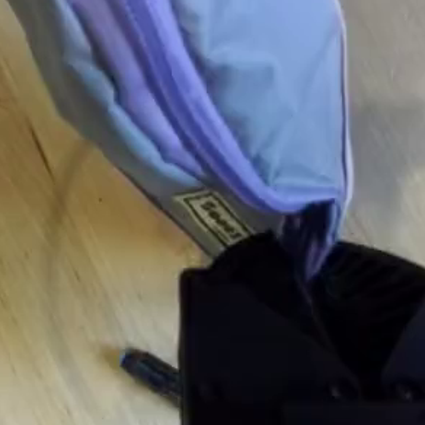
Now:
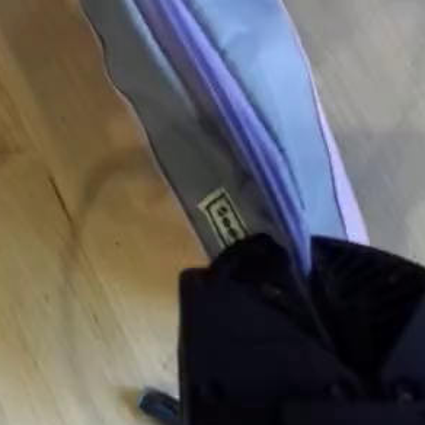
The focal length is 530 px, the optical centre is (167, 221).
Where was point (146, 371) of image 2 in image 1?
[128, 330]
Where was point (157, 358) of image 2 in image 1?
[140, 319]
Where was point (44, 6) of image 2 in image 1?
out of view
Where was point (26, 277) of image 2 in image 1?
[6, 233]
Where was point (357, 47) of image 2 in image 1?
out of view
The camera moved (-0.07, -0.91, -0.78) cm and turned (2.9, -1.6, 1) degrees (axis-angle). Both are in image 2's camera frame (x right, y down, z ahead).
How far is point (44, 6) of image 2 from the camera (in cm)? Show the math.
In image 1: out of view, so can't triangulate
Depth by eye: about 30.6 cm
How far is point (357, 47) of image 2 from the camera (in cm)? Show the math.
In image 1: out of view, so can't triangulate
Depth by eye: about 26.7 cm
